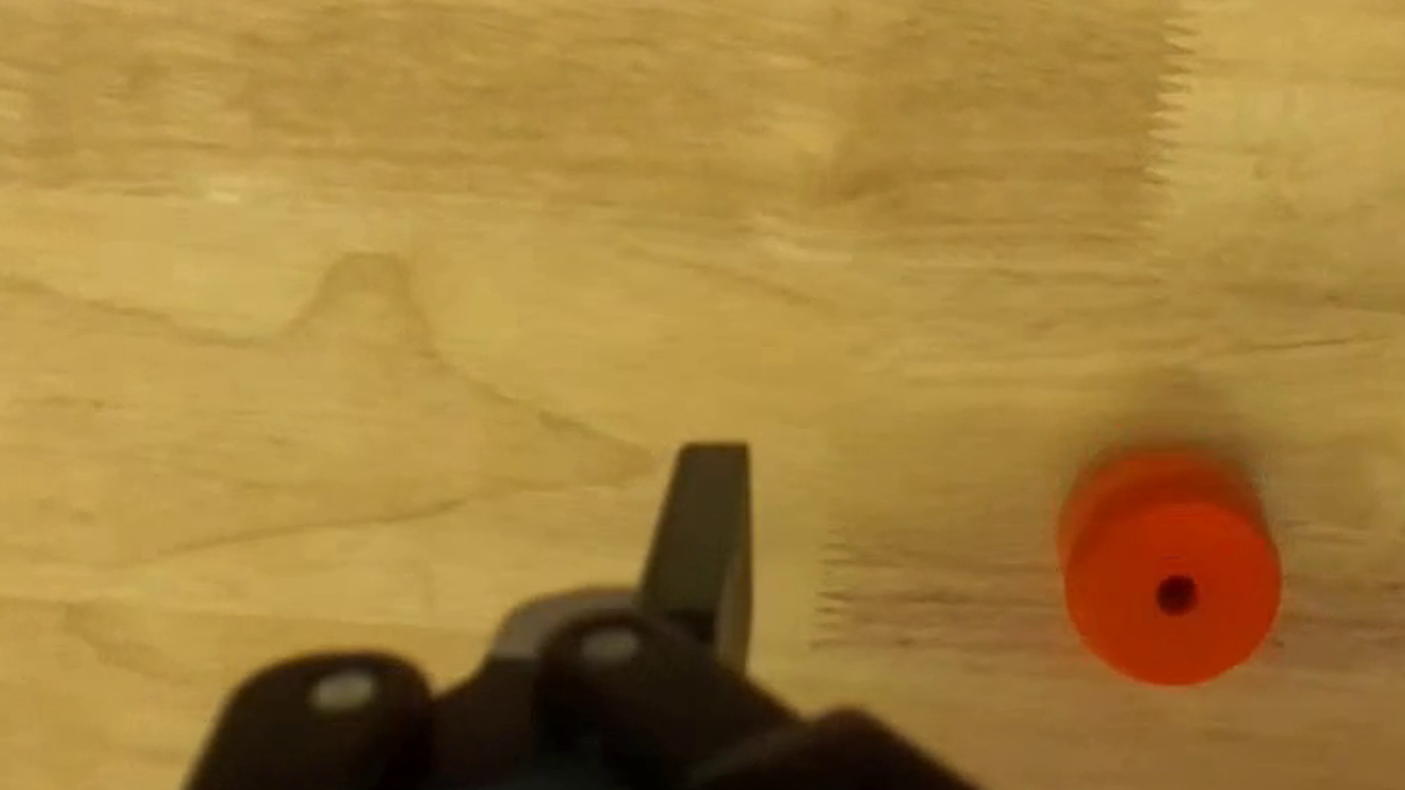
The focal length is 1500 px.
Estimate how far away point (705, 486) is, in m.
0.142
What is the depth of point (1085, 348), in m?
0.266
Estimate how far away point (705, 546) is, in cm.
13.2
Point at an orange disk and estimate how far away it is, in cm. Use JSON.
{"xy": [1173, 576], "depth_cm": 25.9}
